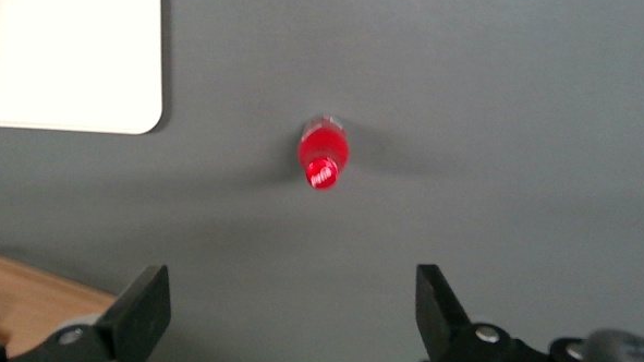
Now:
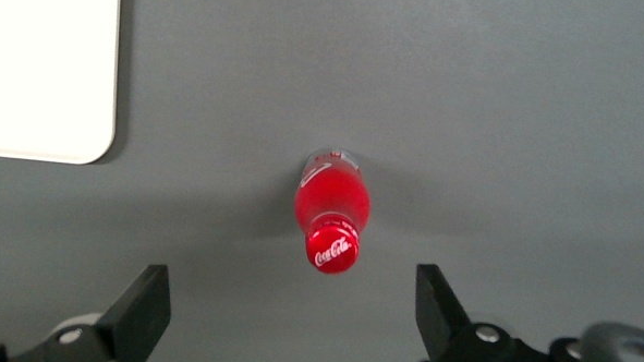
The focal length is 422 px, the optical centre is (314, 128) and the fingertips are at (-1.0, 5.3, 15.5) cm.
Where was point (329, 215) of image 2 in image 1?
[318, 157]
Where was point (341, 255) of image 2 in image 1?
[327, 179]
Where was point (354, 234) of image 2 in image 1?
[335, 167]
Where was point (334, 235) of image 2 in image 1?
[322, 166]
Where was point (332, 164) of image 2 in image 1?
[323, 125]
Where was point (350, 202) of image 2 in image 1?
[333, 149]
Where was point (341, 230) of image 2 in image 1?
[324, 165]
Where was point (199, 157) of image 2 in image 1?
[225, 125]
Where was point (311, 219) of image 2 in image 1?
[307, 161]
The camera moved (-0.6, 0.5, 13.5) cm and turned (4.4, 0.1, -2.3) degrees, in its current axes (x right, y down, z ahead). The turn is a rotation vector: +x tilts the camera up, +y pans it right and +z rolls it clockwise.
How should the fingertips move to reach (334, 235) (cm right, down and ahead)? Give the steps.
Same point in image 1: (322, 166)
Lens distortion: small
Without the rotation = (322, 166) rotated by (-4.4, -0.1, 2.3) degrees = (319, 199)
Shift in y = 199 - 235 = -36 px
Pixels from centre = 199 - 128 = 71 px
Depth = (focal length * move down - pixels from centre * move ahead) / shift = (422 * 0.5 - 71 * 13.5) / (-36) = (211 - 958.5) / (-36) = -747.5 / (-36) = 20.8 cm
Right of the camera = (x - centre x) * depth / focal length = (334 - 314) * 20.8 / 422 = 1.0 cm
Down from the camera = (y - centre y) * depth / focal length = (235 - 128) * 20.8 / 422 = 5.3 cm
Offset = (right, down, depth) - fingertips = (1.0, 5.3, 20.8) - (-1.0, 5.3, 15.5) = (2.0, 0.0, 5.3) cm
If I closed now, would that point be between the fingertips? no
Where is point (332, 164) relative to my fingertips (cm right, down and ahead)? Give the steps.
Same point in image 1: (323, 125)
Lens distortion: small, but the shift is too small to rely on once the turn is undone
Depth ≈ 31.7 cm
Right of the camera = (x - centre x) * depth / focal length = (332 - 314) * 31.7 / 422 = 1.4 cm
Down from the camera = (y - centre y) * depth / focal length = (164 - 128) * 31.7 / 422 = 2.7 cm
Offset = (right, down, depth) - fingertips = (1.4, 2.7, 31.7) - (-1.0, 5.3, 15.5) = (2.4, -2.6, 16.2) cm
If I closed now, would that point be between the fingertips? no
